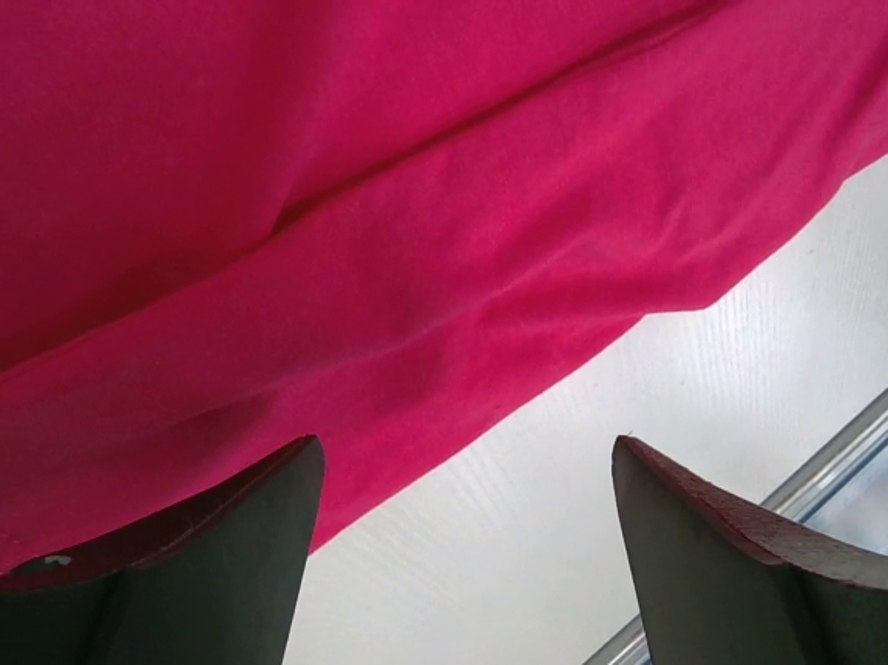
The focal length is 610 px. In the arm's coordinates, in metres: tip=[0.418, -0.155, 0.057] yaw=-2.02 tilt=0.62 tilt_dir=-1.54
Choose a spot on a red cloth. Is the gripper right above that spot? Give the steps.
Red cloth: pixel (362, 201)
Spot straight below the gripper: (378, 383)
Offset right in the picture ≈ -0.004 m
Offset up in the picture ≈ 0.056 m
Picture right, in the arm's axes = (cos(yaw), sin(yaw)) = (cos(-2.02), sin(-2.02)) = (-0.434, -0.901)
Picture up, in the arm's axes = (-sin(yaw), cos(yaw)) = (0.901, -0.434)
Move = offset right × picture right + offset up × picture up = -0.004 × (-0.434, -0.901) + 0.056 × (0.901, -0.434) = (0.052, -0.021) m
New position = tip + move = (0.418, -0.155) + (0.052, -0.021) = (0.470, -0.176) m
Distance to move = √(0.052² + (-0.021)²) = 0.056 m
Lined up (within 0.02 m)? 0.056 ≥ 0.02, so no
